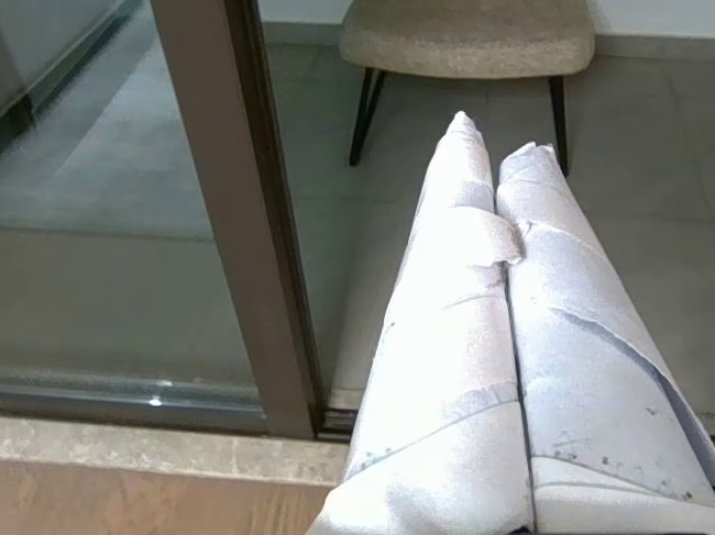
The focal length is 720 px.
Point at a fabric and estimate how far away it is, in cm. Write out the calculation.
Location: (442, 21)
Opposite edges: (346, 18), (592, 23)
Size in the image = sqrt((592 - 346)^2 + (23 - 18)^2) = 246 px
True size: about 62.1 cm
Depth = focal length * true size / size in the image = 720 * 62.1 / 246 = 181.8 cm
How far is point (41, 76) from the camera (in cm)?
86.4
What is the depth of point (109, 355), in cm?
126.8
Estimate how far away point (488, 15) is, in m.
1.827
